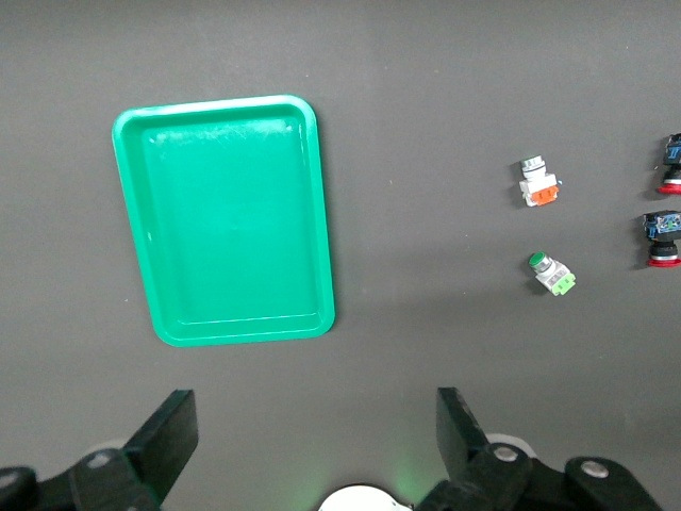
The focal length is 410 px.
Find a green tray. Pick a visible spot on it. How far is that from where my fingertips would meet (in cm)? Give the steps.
Where the fingertips would meet: at (317, 416), depth ~ 16.4 cm
Green tray: at (220, 176), depth ~ 56.6 cm
Ahead = object depth - fingertip depth = 56.6 - 16.4 = 40.2 cm
Right of the fingertips ~ -15.9 cm
Down from the fingertips ~ -17.7 cm
Distance = sqrt(ahead**2 + right**2 + down**2) = sqrt(40.2**2 + (-15.9)**2 + (-17.7)**2) = 46.7 cm
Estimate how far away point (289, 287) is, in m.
0.61
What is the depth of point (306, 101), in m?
0.54
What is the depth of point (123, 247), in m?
0.59
